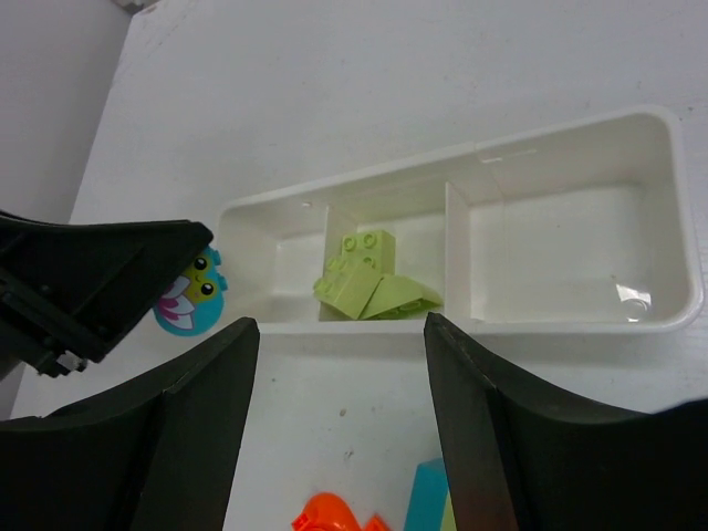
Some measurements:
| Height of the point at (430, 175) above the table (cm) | 4.9 |
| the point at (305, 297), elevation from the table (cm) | 0.0 |
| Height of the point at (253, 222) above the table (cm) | 4.1 |
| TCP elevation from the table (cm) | 13.8 |
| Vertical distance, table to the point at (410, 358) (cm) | 0.0 |
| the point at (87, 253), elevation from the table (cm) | 16.5 |
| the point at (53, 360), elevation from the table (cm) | 16.9 |
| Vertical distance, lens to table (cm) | 26.0 |
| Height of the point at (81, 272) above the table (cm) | 16.5 |
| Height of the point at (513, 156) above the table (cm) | 4.9 |
